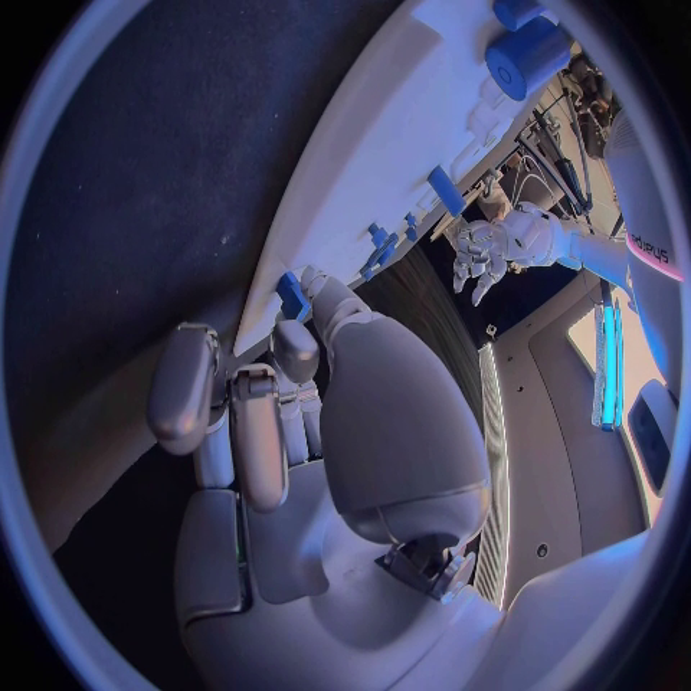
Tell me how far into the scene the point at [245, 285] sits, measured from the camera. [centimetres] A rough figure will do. 11 cm.
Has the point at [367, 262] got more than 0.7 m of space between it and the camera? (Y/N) N.
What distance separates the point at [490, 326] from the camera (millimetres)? 2496 mm.
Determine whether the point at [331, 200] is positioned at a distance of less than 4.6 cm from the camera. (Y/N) N.
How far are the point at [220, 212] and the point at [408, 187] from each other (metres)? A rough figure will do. 0.13 m.
